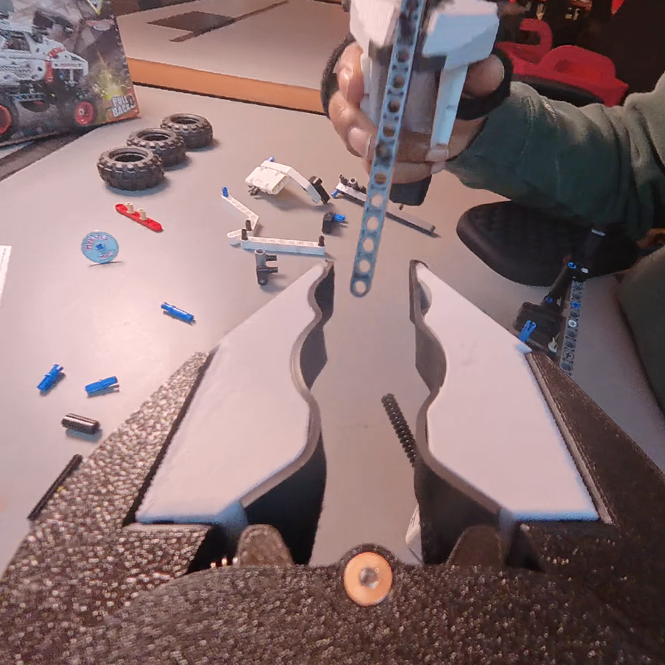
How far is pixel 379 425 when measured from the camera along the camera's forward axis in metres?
0.244

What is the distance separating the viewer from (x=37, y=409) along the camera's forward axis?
0.803 feet

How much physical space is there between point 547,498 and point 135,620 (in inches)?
2.27

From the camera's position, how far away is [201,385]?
0.091 metres

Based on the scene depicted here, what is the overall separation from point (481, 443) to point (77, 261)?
1.148ft

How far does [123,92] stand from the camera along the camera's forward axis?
1.740ft

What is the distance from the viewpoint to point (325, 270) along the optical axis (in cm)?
13.0

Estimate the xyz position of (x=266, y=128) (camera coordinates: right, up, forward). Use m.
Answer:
(-0.084, 0.280, 0.574)

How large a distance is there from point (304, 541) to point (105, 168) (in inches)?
14.79

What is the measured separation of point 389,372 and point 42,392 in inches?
7.75

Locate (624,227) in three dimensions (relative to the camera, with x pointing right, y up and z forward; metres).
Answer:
(0.279, 0.101, 0.362)

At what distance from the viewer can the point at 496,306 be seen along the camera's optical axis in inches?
12.88

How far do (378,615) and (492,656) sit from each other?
0.54 inches

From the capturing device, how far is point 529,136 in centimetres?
30.9

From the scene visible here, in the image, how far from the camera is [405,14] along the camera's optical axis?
0.130m

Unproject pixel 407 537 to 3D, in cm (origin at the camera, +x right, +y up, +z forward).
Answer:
(3.6, -9.4, 19.4)

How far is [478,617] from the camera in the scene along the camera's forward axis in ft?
0.159
